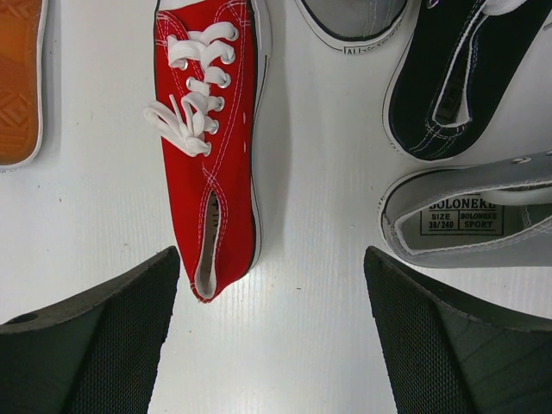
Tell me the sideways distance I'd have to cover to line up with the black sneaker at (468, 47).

right 10 centimeters

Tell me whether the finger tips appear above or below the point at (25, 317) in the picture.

above

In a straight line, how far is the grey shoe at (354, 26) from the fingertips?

about 15 centimeters

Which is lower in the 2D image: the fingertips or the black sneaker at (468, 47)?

the fingertips

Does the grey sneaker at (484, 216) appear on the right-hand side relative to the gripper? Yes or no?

yes

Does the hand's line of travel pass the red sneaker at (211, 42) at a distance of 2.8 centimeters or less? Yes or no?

no

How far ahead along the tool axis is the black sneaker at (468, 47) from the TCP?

about 10 centimeters

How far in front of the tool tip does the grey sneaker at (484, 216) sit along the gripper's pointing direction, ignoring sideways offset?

about 5 centimeters

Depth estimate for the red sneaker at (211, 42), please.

about 22 centimeters

